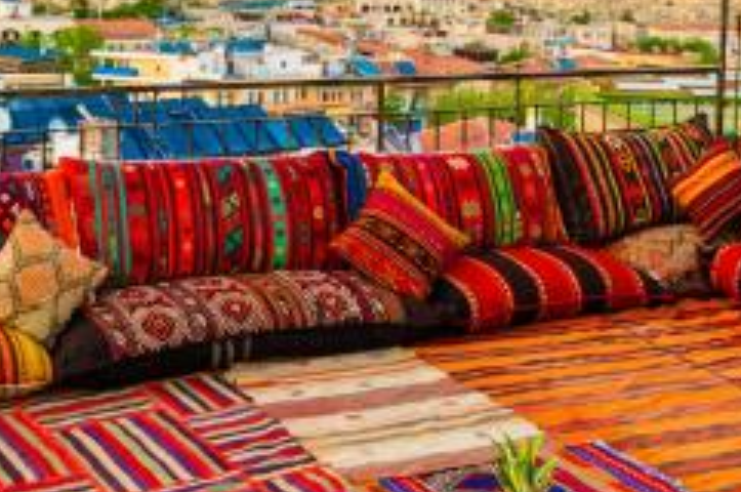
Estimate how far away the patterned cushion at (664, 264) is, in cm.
530.5
